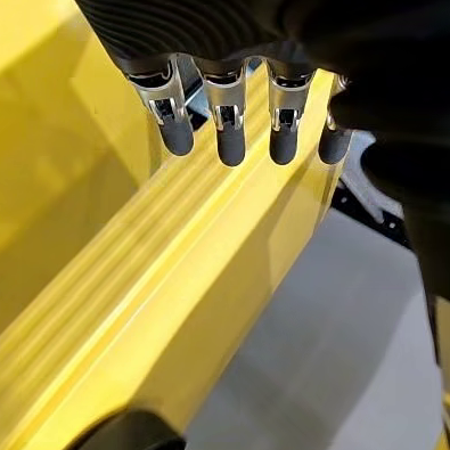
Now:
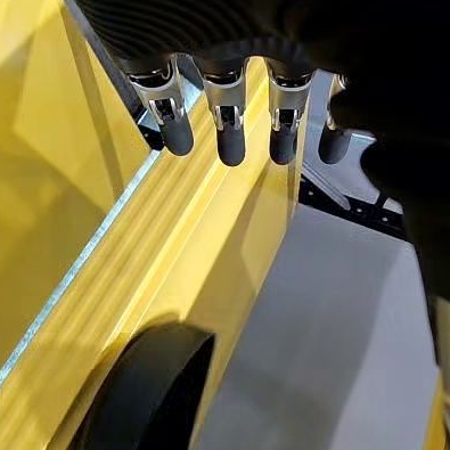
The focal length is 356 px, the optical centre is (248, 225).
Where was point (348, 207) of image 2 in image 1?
[381, 221]
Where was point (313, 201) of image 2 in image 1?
[346, 208]
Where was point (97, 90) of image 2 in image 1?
hidden
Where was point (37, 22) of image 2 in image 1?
out of view
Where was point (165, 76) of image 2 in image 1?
on the gripper
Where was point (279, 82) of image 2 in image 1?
on the gripper
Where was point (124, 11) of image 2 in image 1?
on the gripper
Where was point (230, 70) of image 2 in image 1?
on the gripper
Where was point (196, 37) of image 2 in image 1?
on the gripper
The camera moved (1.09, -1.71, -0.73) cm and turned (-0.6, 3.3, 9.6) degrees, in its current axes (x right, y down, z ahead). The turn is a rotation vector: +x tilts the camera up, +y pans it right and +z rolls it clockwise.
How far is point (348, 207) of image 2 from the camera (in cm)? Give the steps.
In image 1: (381, 221)
Lens distortion: small
With the camera's turn undone = (381, 221) rotated by (0.6, -3.3, -9.6) degrees = (355, 197)
Disparity in y = 197 − 207 = -10 px
Pixels from centre = 197 − 225 = -28 px
Depth = (focal length × move down − pixels from centre × move ahead) / disparity = (356 × (-1.71) − (-28) × (-0.73)) / (-10) = (-608.76 − 20.44) / (-10) = -629.2 / (-10) = 62.9 cm
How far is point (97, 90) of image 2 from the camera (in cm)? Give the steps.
In image 1: hidden, so can't triangulate
Depth ≈ 53.1 cm
